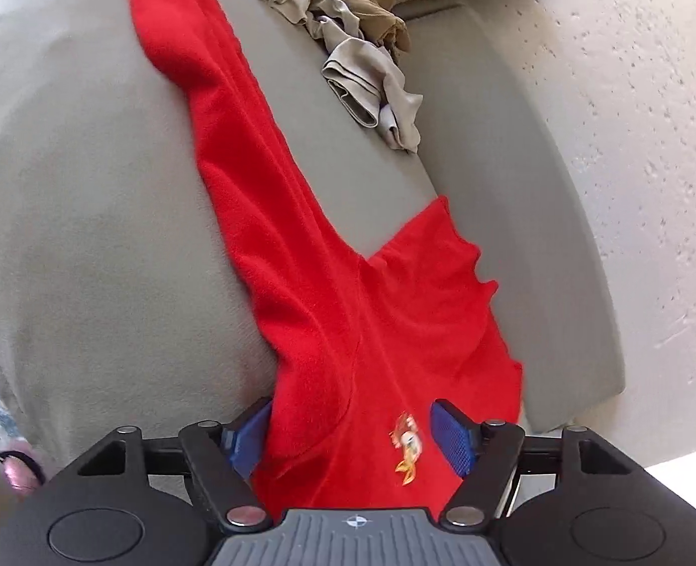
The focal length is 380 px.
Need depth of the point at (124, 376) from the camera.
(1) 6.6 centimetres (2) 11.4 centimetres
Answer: 2
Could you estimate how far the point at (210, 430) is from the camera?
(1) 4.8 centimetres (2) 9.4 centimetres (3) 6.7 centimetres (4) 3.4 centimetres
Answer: 2
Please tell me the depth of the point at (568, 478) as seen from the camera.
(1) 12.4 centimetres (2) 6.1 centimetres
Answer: 2
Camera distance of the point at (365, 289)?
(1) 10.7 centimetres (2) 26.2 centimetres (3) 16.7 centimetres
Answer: 2
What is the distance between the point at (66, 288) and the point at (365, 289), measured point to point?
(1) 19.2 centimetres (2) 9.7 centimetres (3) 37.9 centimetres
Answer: 1
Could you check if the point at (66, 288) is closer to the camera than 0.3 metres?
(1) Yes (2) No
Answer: 1
